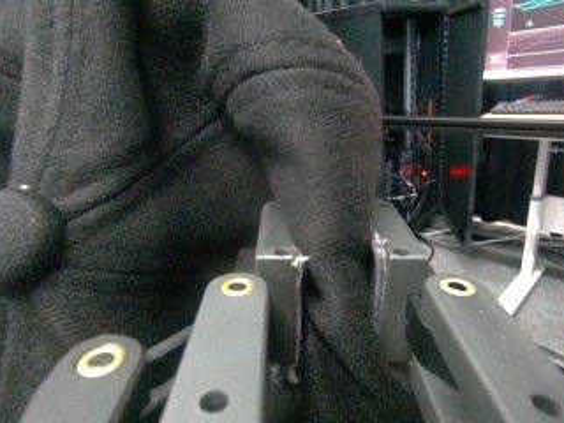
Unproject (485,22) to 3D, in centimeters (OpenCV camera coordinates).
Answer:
(72.4, -67.5, 134.3)

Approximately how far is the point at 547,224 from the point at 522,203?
16.07 inches

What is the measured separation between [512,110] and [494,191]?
81.8 cm

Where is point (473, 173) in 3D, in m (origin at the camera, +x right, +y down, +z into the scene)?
(0.785, -0.156, 1.558)

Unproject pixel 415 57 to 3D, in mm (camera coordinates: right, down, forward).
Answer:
(661, -767, 1887)

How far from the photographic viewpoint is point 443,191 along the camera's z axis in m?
1.977

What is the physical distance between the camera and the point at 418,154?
75.84 inches

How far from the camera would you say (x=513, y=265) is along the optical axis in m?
1.674

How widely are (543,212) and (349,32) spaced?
1062mm

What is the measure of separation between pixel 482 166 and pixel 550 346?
0.988m

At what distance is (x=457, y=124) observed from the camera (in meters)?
1.091

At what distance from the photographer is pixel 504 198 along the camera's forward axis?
1.920 m

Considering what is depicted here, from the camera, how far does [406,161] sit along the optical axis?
1.940 metres

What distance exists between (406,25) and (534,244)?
1145 mm

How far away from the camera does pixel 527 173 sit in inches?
71.36

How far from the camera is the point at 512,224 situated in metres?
1.912

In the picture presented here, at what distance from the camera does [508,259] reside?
5.643ft
